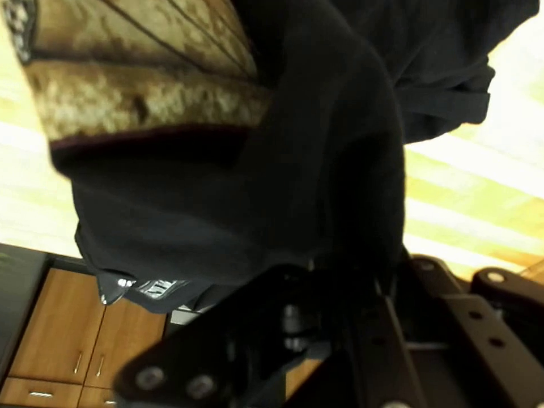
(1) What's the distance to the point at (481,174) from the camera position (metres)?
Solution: Approximately 0.364 metres.
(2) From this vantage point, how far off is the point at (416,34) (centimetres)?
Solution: Approximately 22.3 centimetres.
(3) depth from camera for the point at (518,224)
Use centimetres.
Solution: Approximately 42.6 centimetres.
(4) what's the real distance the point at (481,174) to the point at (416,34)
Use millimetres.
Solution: Approximately 190 millimetres.
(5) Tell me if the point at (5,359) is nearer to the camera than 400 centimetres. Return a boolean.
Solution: True
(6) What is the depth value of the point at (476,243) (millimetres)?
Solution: Approximately 458 millimetres.
